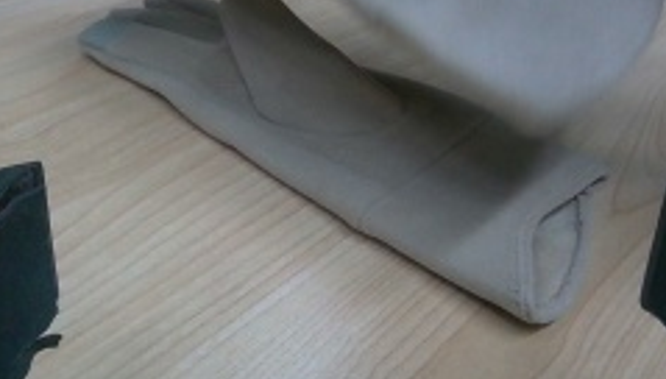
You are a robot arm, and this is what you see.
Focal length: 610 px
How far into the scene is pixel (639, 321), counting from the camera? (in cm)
17.4 centimetres
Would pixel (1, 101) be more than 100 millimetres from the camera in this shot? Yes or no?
Yes
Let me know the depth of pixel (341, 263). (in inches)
7.3 inches
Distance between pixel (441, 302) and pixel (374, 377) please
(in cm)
3.3 centimetres
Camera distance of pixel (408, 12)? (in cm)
16.8 centimetres
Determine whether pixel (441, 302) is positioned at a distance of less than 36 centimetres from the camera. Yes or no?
Yes
